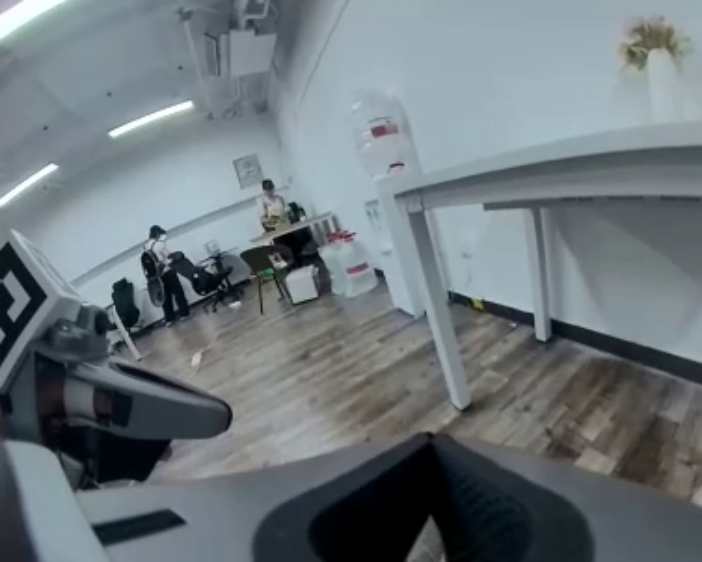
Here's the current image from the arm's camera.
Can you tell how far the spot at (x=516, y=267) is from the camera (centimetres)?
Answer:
107.9 centimetres.
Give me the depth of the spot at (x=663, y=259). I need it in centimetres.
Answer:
Close to 47.6 centimetres.
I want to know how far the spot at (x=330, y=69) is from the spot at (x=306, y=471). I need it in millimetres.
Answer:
Roughly 2758 millimetres.
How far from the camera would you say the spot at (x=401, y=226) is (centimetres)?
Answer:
Roughly 155.2 centimetres from the viewpoint.
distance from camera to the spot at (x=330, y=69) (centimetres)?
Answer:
Estimated at 213.4 centimetres.
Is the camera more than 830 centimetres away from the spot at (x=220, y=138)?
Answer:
nope
